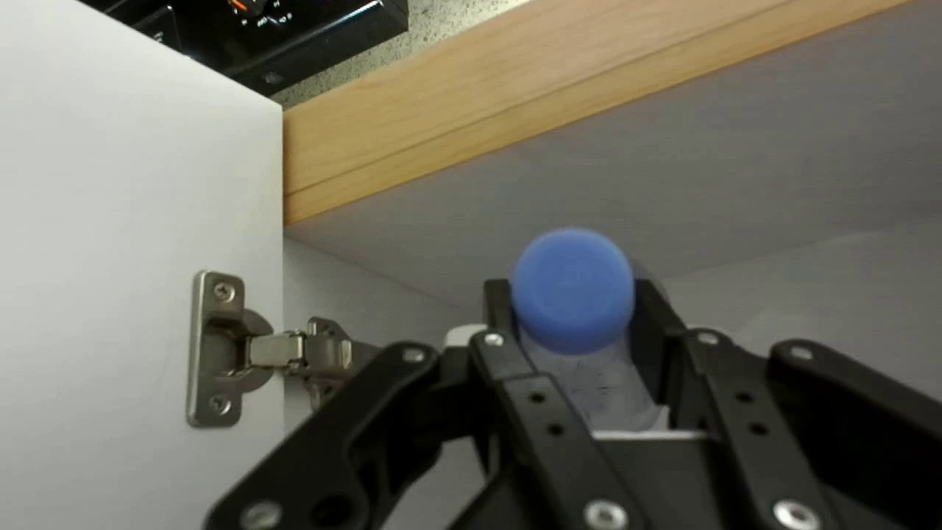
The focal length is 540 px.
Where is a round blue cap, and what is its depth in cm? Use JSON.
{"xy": [574, 278], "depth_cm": 16.1}
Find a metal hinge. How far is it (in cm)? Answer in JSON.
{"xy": [240, 350], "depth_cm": 23.1}
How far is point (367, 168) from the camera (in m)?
0.25
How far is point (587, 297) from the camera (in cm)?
15.8
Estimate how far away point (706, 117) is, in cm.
22.4
